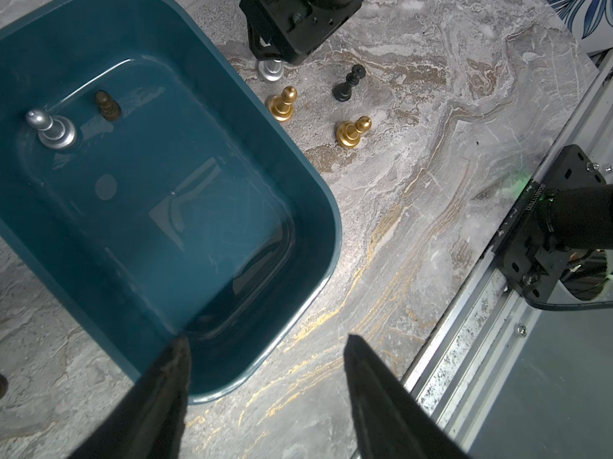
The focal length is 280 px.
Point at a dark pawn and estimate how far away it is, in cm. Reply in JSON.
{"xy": [341, 92], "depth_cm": 28.0}
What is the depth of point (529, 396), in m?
0.29
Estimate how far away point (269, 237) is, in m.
0.25
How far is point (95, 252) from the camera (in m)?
0.21
